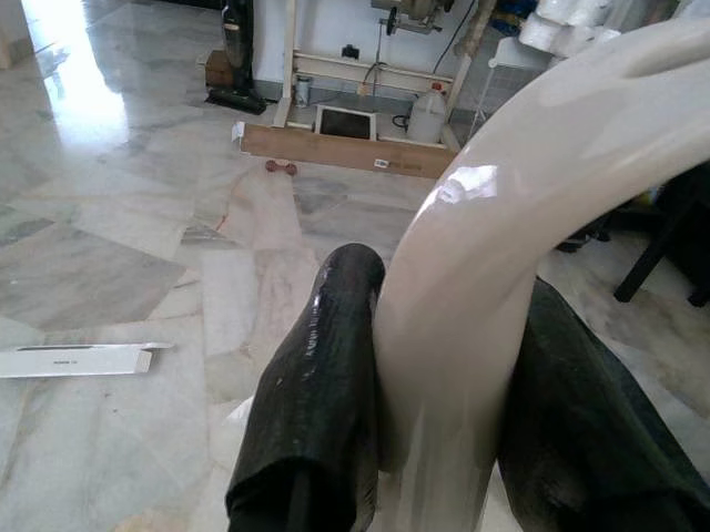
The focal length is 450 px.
point (404, 498) camera distance: 7 cm
point (74, 339) z distance from camera: 90 cm
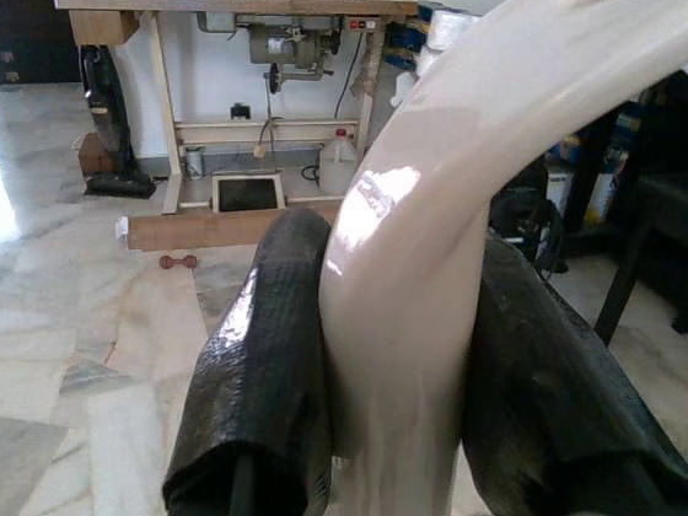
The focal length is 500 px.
point (412, 386) camera distance: 7 cm
point (375, 477) z distance from camera: 7 cm
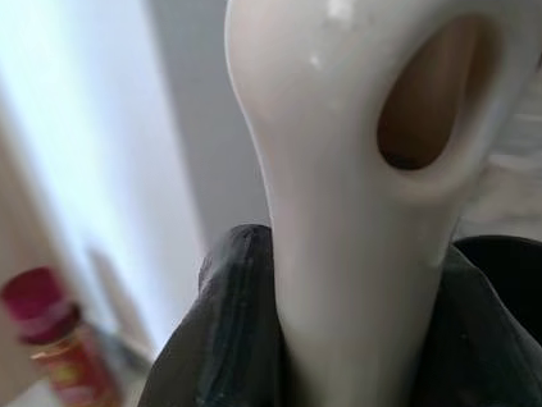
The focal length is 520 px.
point (194, 202) camera distance: 65 cm
point (110, 3) z distance from camera: 54 cm
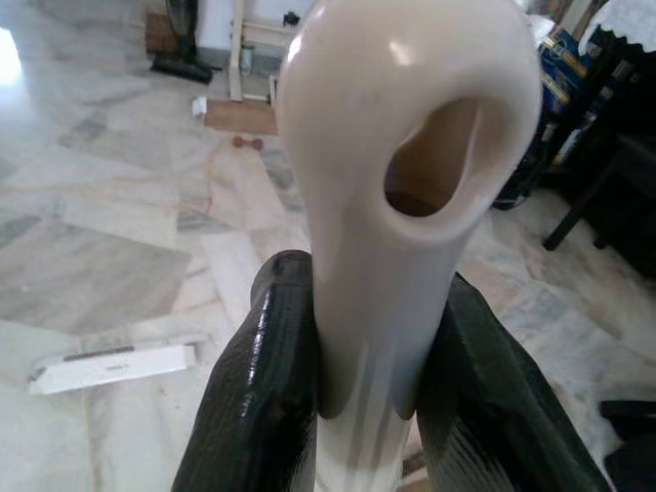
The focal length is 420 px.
point (161, 370) camera distance: 82 cm
point (97, 342) z distance from camera: 85 cm
